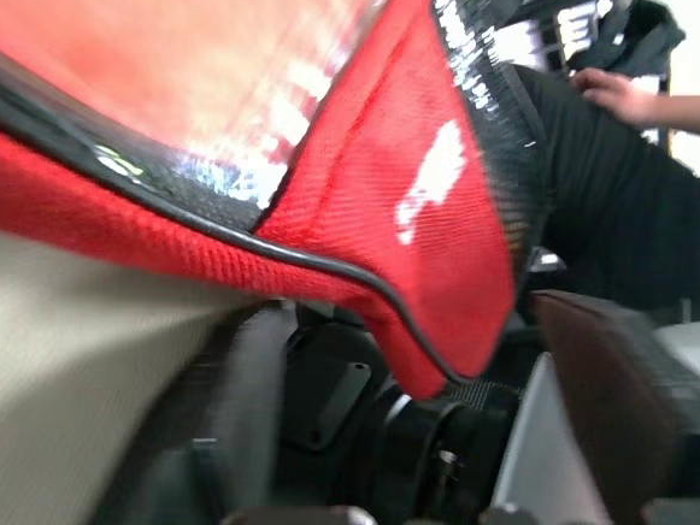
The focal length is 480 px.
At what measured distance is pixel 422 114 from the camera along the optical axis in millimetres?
113

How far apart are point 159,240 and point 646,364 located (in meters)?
0.074

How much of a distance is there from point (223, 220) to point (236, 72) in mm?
27

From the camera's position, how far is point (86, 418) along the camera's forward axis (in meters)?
0.082

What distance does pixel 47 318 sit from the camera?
3.09 inches

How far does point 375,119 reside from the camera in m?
0.098

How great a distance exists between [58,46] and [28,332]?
0.146 feet

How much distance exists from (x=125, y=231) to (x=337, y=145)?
0.042m

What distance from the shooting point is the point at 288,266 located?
79mm

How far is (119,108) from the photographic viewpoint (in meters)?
0.068

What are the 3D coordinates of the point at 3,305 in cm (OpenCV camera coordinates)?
(-5.4, 0.7, 7.3)

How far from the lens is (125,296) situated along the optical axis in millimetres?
86

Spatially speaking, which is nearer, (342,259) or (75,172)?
(75,172)

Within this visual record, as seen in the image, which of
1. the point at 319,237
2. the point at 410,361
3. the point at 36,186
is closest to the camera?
the point at 36,186

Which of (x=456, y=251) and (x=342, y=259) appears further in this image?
(x=456, y=251)

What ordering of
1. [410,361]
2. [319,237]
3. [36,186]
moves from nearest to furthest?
1. [36,186]
2. [319,237]
3. [410,361]

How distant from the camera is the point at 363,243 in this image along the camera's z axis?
0.313ft

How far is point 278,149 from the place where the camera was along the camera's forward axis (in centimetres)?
8.5

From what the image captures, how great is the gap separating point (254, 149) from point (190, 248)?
0.022 metres

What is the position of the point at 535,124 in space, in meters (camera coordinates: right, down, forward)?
(0.067, -0.050, 0.166)

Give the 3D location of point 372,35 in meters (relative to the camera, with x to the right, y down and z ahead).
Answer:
(0.005, -0.049, 0.101)

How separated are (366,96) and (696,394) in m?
0.076

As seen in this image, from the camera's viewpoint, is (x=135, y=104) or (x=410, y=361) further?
(x=410, y=361)
